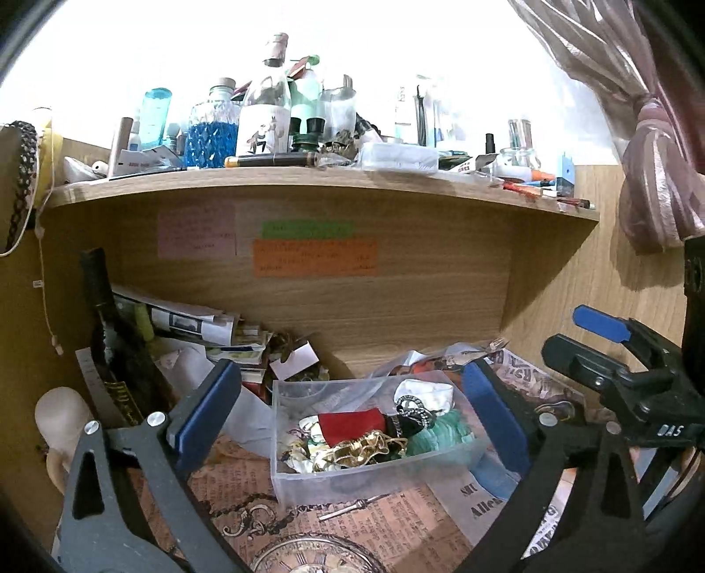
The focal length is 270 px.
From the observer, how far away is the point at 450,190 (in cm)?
22.7

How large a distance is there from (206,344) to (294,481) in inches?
7.90

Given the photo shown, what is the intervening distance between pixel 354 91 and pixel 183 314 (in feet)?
1.154

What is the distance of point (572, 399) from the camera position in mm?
338

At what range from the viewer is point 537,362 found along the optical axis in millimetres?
441

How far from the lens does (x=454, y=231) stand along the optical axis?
475mm

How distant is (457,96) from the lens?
1.384ft

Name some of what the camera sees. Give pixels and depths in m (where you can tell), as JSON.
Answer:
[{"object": "red cloth", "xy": [352, 425], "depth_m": 0.273}, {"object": "clear plastic rectangular bin", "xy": [352, 478]}, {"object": "wooden shelf", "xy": [308, 180], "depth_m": 0.200}]

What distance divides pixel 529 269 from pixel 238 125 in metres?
0.554

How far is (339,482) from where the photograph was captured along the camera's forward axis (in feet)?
0.698

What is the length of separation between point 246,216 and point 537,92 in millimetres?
667

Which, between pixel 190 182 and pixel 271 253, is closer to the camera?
pixel 190 182

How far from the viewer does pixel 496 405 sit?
0.077 m

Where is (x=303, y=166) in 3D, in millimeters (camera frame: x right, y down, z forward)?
(-38, -93, 196)

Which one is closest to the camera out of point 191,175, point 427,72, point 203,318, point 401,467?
point 191,175

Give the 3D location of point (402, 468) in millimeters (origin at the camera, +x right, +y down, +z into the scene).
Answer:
(51, 187, 226)

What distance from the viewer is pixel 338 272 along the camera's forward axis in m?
0.451

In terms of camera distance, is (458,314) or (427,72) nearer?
(427,72)
